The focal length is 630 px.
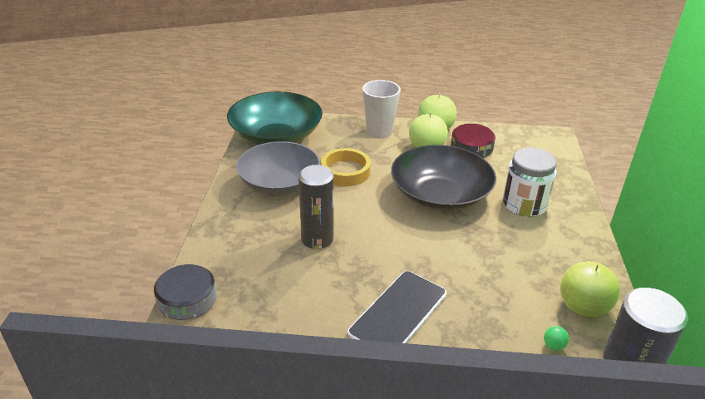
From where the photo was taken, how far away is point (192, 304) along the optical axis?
86.9cm

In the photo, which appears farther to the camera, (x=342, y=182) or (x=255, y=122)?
(x=255, y=122)

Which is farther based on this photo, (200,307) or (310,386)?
(200,307)

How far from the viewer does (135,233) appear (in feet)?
6.605

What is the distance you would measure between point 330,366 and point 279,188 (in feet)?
1.816

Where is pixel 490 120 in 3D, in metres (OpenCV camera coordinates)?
(0.581, -0.330, 2.628)

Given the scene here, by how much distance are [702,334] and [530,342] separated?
0.369m

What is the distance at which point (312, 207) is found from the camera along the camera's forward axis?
3.128 ft

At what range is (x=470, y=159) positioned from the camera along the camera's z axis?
3.829ft

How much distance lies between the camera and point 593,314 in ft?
2.869

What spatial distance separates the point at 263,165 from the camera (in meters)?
1.179

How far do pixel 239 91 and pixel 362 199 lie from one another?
1.834 metres

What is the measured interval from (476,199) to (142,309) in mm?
1105

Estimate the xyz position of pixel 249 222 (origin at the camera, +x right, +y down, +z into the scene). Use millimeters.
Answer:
(-174, 39, 1062)

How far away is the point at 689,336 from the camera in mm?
1072

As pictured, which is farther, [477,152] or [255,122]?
[255,122]

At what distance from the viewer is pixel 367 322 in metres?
0.877
